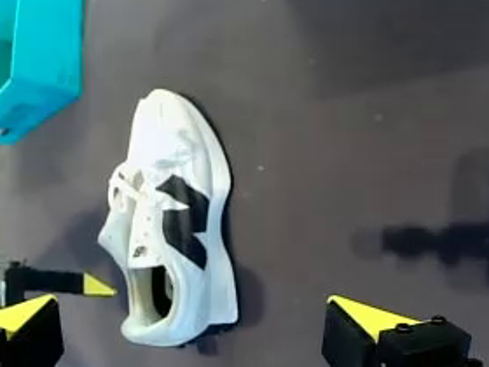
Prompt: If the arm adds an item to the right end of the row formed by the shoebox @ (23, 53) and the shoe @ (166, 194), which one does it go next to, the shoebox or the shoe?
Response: The shoe.

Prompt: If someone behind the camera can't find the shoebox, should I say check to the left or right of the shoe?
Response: Left.

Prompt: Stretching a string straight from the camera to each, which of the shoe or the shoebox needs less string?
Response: The shoe.

